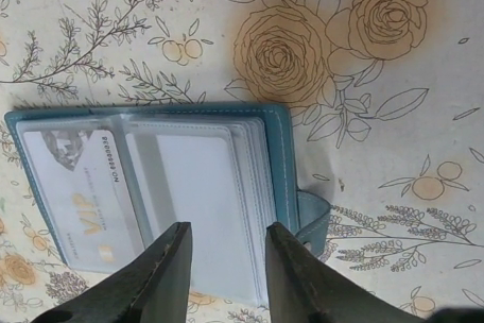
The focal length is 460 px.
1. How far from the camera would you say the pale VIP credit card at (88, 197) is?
24.2 centimetres
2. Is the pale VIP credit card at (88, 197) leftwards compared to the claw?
Yes
